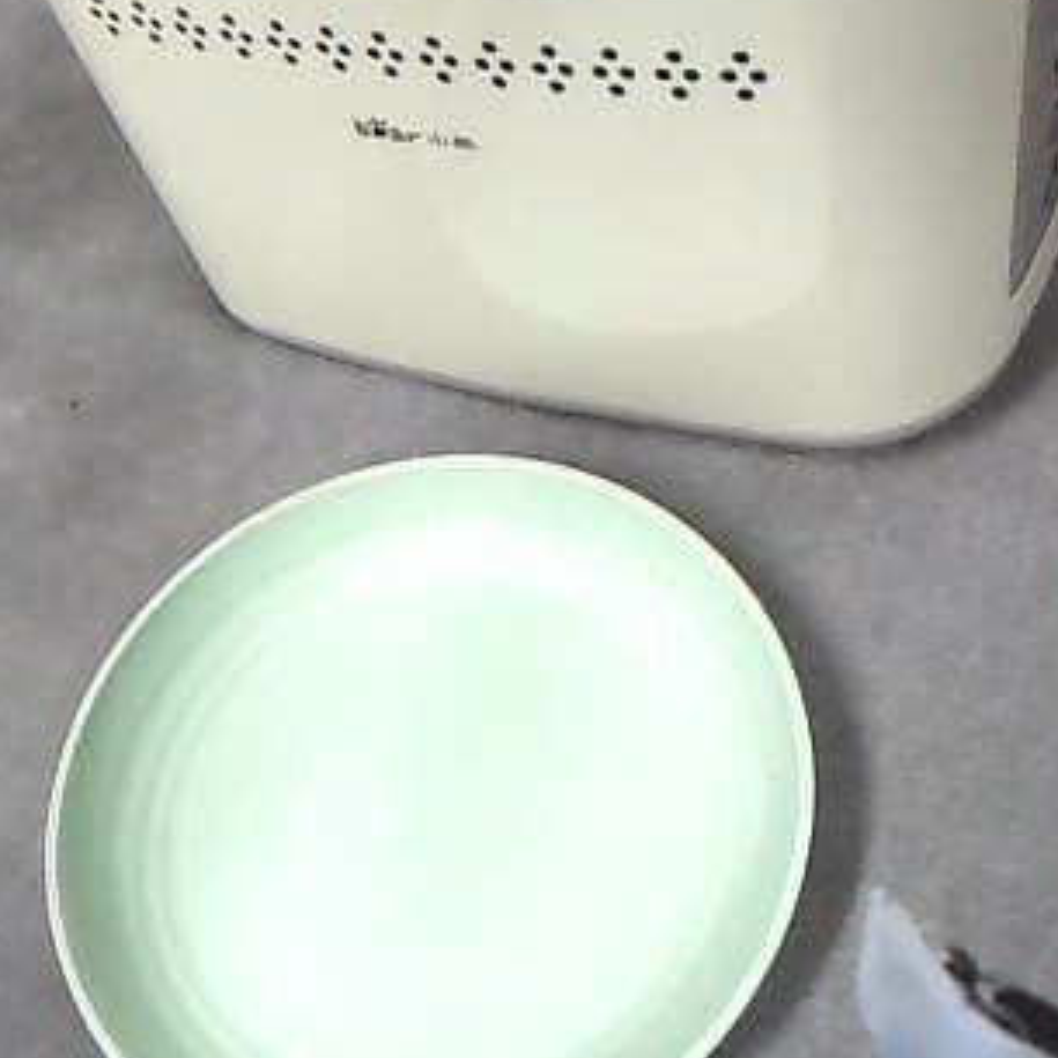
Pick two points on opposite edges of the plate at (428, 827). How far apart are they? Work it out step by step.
Actual size ≈ 19.7 cm
Opposite edges: (50, 827), (809, 827)
Size in the image = 809 − 50 = 759 px
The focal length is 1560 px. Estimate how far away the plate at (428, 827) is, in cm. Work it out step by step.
Depth = focal length × actual size / size in the image = 1560 × 19.7 / 759 = 40.5 cm
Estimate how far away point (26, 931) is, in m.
0.44
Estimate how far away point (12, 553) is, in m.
0.51
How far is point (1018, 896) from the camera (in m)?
0.36
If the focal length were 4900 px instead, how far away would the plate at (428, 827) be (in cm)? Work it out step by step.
Depth = focal length × actual size / size in the image = 4900 × 19.7 / 759 = 127.2 cm
